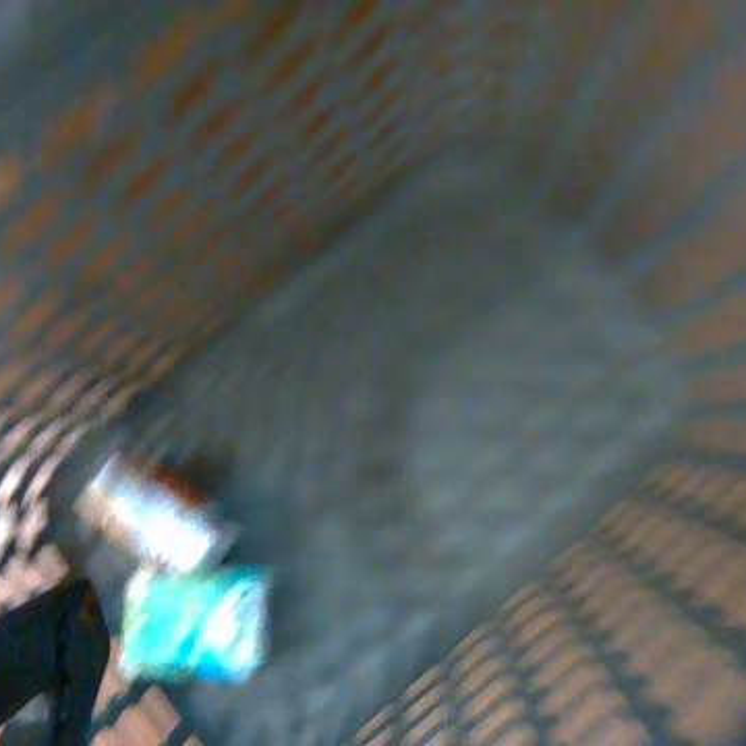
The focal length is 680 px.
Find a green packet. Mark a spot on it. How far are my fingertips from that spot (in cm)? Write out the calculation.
Where the fingertips would meet: pixel (435, 613), depth ≈ 9.5 cm
Green packet: pixel (193, 620), depth ≈ 36.9 cm
Ahead = object depth - fingertip depth = 36.9 - 9.5 = 27.4 cm
Right of the fingertips ≈ -13.6 cm
Down from the fingertips ≈ 10.1 cm
Straight-line distance = √(ahead² + right² + down²) = √(27.4² + (-13.6)² + 10.1²) = 32.2 cm
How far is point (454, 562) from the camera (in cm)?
39.8
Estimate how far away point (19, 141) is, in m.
0.207
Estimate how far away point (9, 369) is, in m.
0.293
